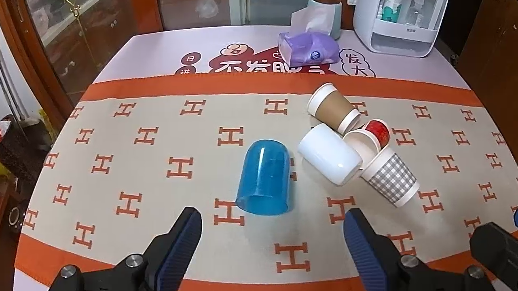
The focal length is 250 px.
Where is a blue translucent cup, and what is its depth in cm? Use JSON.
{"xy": [265, 177], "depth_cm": 35.0}
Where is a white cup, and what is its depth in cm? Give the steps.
Location: (329, 159)
Edge pixels: (306, 133), (353, 175)
Apparent span = sqrt((353 - 306)**2 + (175 - 133)**2) = 63 px
Physical span ~ 10.1 cm
Depth = focal length * physical span / apparent span = 250 * 10.1 / 63 = 40.1 cm
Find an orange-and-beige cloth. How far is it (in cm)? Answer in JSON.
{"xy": [159, 172], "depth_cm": 41.0}
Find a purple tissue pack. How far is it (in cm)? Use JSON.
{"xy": [309, 49], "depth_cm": 59.4}
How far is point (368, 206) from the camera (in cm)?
38.1
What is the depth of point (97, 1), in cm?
107.0
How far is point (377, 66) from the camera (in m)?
0.65
